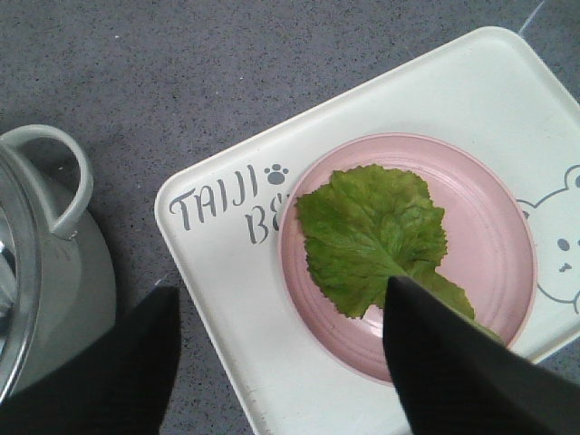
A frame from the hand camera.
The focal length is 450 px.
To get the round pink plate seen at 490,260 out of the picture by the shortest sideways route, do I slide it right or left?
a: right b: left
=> a
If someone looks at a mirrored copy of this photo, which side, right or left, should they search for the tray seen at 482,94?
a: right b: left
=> b
